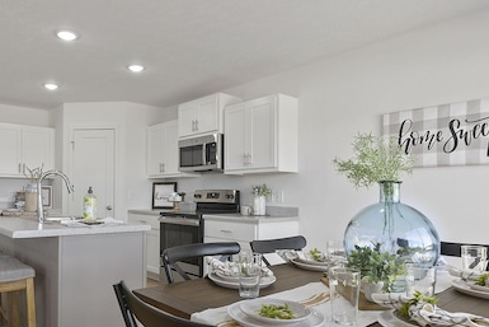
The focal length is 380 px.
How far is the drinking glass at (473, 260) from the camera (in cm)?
162.9
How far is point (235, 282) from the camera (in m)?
1.49
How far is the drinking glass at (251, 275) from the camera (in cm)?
131.4
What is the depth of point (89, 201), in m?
2.70
